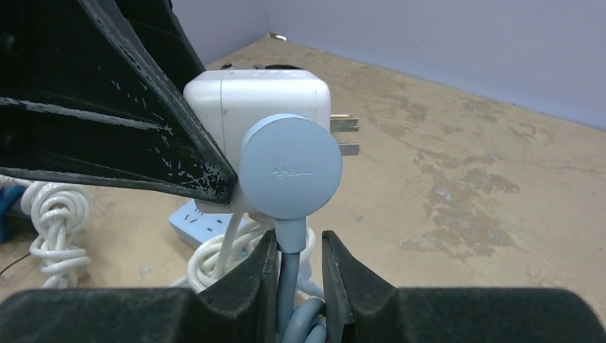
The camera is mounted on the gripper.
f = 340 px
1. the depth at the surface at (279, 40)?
30.8 inches.
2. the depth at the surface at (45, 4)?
3.9 inches.
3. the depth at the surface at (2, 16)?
3.8 inches.
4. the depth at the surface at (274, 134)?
4.4 inches.
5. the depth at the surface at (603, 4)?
16.9 inches.
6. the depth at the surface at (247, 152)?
4.5 inches.
